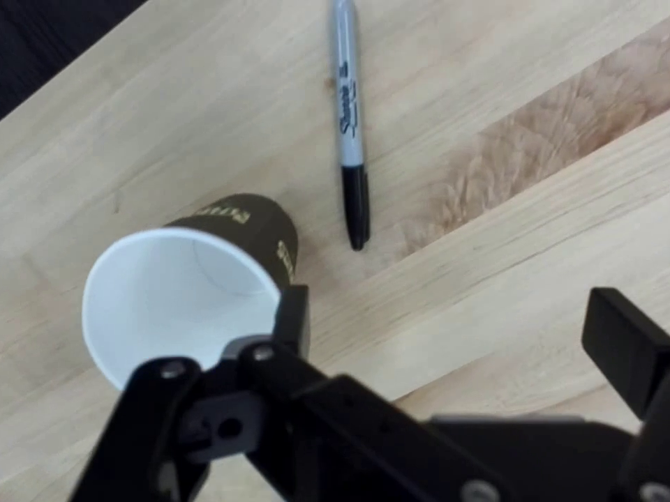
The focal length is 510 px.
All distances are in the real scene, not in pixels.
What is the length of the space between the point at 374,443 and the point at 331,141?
0.228 metres

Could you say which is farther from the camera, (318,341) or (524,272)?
(318,341)

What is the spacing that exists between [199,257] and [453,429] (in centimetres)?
25.5

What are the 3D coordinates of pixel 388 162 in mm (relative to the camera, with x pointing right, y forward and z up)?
(31, 290, 50)

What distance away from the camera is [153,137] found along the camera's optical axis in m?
0.299

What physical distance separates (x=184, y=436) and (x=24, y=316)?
308 mm

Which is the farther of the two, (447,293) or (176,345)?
(447,293)

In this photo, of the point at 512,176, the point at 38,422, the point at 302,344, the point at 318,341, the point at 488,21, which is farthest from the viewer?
the point at 38,422

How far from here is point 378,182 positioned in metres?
0.295

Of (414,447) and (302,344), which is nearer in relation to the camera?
(414,447)

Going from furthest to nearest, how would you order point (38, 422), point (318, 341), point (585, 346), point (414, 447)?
point (38, 422), point (318, 341), point (585, 346), point (414, 447)

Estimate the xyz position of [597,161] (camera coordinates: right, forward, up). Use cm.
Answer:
(14.5, 27.9, 5.0)

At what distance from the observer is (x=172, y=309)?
275 mm

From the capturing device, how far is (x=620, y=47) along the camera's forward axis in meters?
0.258

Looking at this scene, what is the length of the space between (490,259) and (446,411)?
0.371 ft

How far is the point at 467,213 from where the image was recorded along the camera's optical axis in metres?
0.296

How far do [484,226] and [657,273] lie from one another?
4.22 inches

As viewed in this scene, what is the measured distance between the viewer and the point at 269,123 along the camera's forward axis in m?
0.290

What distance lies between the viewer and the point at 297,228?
309mm

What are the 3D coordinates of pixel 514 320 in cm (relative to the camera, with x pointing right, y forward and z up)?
(11.2, 31.7, -4.4)

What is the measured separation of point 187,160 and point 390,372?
0.608 feet

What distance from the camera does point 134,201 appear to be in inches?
12.36

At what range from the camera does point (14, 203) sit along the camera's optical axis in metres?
0.322
